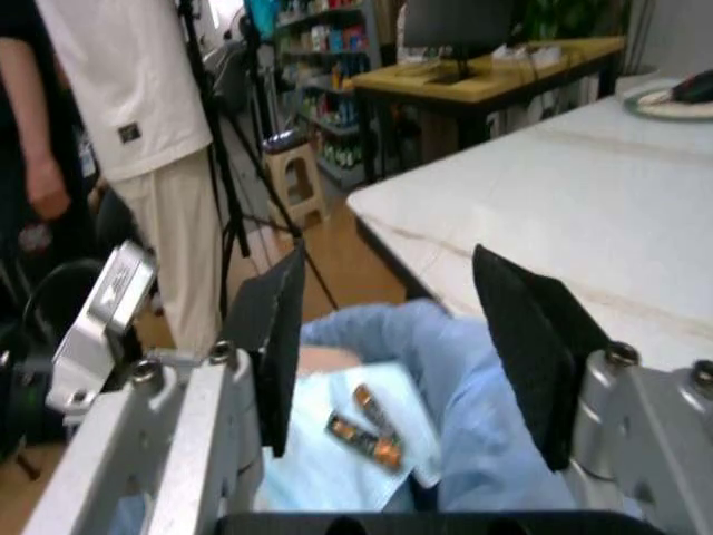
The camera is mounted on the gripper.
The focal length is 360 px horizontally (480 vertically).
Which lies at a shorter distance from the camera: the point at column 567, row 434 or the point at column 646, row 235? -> The point at column 567, row 434
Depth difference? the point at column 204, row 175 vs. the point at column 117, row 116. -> 0.130m
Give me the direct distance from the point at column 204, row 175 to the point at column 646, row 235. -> 0.963m
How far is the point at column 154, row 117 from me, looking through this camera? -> 0.875m
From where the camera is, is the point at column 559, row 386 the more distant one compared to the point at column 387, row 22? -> No
